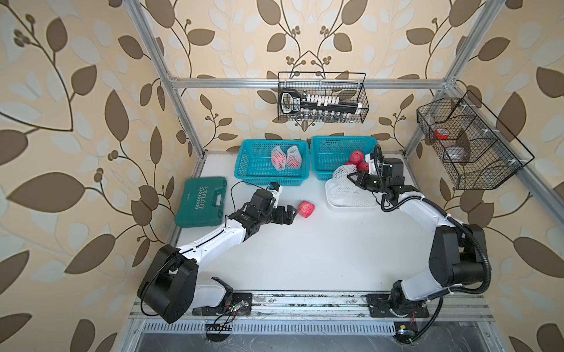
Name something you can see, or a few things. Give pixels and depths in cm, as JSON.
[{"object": "green plastic tool case", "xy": [202, 203], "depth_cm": 96.5}]
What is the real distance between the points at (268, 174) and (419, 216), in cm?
74.1
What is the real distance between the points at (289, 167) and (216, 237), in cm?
65.5
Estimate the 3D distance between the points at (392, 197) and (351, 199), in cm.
32.7
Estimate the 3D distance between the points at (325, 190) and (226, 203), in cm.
47.3
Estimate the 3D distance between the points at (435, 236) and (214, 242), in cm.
50.2
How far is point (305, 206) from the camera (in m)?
0.940
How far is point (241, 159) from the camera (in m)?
1.090
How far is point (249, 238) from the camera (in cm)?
64.1
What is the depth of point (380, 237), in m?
0.903
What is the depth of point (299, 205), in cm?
96.4
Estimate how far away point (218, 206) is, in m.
0.982
